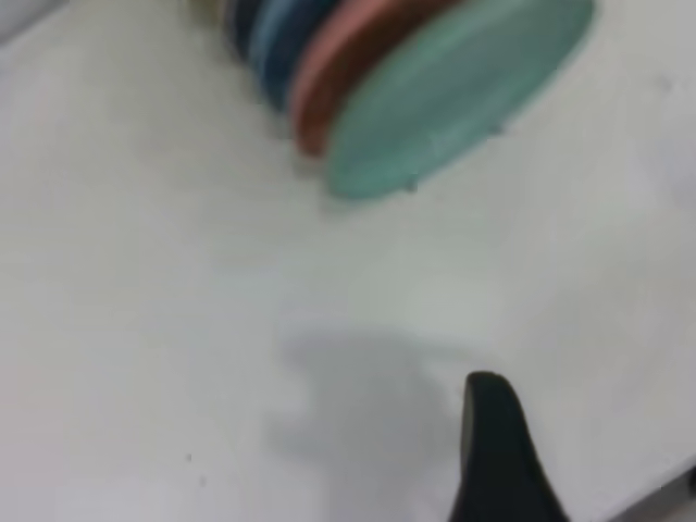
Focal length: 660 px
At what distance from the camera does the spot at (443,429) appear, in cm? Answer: 51.7
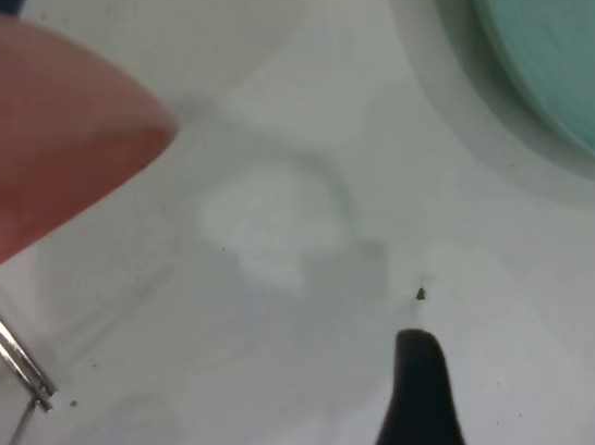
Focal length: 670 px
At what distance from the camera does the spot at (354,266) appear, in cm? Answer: 24.6
